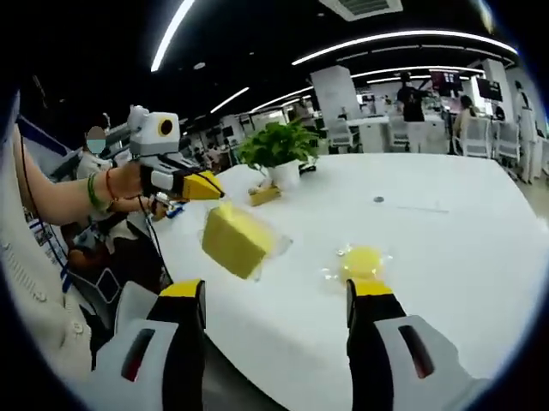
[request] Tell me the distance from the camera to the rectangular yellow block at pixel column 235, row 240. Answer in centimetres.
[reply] 21.0 cm.
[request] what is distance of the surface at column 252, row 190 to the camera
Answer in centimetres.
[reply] 79.6 cm.
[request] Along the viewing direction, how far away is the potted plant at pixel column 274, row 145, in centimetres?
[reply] Its depth is about 73.2 cm.
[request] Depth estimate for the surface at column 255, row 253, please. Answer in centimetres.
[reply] Roughly 20.4 cm.
